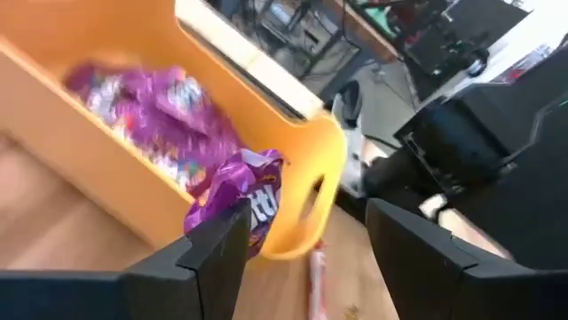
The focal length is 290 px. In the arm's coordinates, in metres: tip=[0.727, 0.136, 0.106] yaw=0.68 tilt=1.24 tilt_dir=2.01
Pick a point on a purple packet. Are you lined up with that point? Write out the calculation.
Purple packet: pixel (240, 192)
Going straight down, the gripper lands at: (206, 301)
Offset right in the picture ≈ -0.029 m, after correcting for the viewing angle (in raw pixels, the point is right of the landing spot)
Offset up in the picture ≈ -0.002 m
Picture right, in the arm's axes = (cos(yaw), sin(yaw)) = (cos(0.68), sin(0.68)) = (0.778, 0.629)
Picture up, in the arm's axes = (-sin(yaw), cos(yaw)) = (-0.629, 0.778)
Move = offset right × picture right + offset up × picture up = -0.029 × (0.778, 0.629) + (-0.002) × (-0.629, 0.778) = (-0.021, -0.020) m
New position = tip + move = (0.727, 0.136) + (-0.021, -0.020) = (0.706, 0.116) m
Length of the move = √((-0.021)² + (-0.020)²) = 0.029 m
Lined up (within 0.02 m)? 0.029 ≥ 0.02, so no
